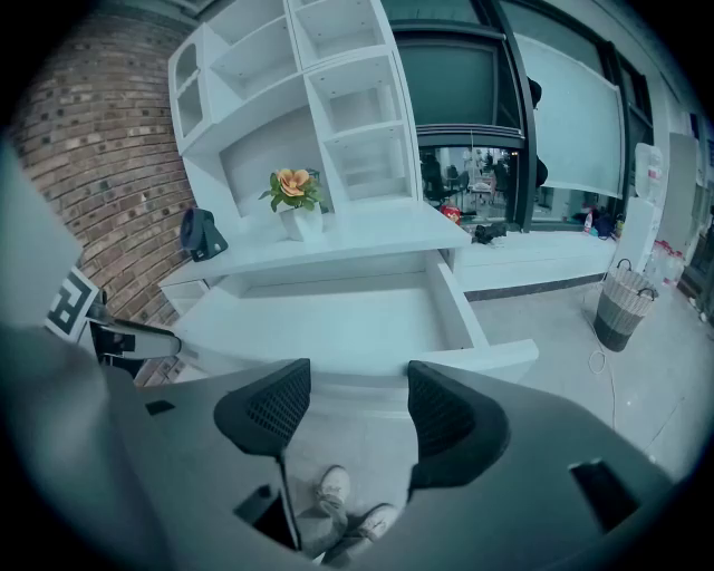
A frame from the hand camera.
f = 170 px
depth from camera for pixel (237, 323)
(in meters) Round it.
Maybe 0.35 m.

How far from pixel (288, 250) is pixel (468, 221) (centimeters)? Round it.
~138 cm

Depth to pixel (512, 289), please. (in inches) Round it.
37 in from the camera.

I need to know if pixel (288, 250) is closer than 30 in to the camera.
Yes.

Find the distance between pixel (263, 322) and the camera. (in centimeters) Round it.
The depth is 34 cm.

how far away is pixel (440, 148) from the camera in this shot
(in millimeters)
It's roughly 882 mm from the lens.

